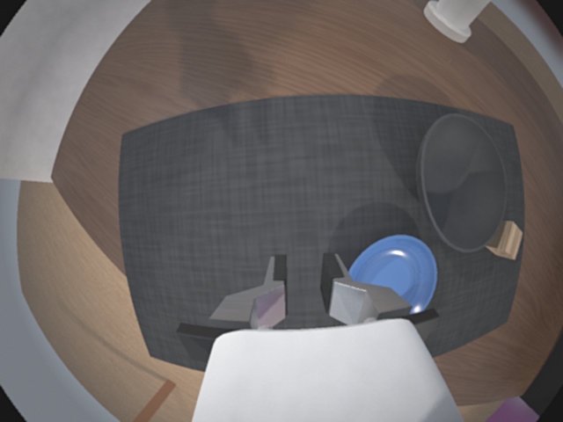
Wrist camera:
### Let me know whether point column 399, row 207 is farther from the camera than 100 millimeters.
Yep.

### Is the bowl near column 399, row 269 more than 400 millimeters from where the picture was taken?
Nope.

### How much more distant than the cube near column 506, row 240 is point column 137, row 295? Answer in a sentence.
The depth offset of point column 137, row 295 relative to the cube near column 506, row 240 is 78 millimeters.

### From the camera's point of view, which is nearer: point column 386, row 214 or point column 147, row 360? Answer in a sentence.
From the camera's viewpoint, the closer of point column 386, row 214 and point column 147, row 360 is point column 386, row 214.

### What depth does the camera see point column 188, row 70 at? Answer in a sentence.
In this image, the depth of point column 188, row 70 is roughly 203 millimeters.

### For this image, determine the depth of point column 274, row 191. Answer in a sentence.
The range from the camera to point column 274, row 191 is 192 millimeters.

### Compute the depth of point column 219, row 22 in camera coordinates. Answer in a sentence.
The z-distance from the camera to point column 219, row 22 is 199 millimeters.

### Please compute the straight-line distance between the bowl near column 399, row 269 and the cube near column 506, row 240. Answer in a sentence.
The actual distance between the bowl near column 399, row 269 and the cube near column 506, row 240 is close to 152 millimeters.

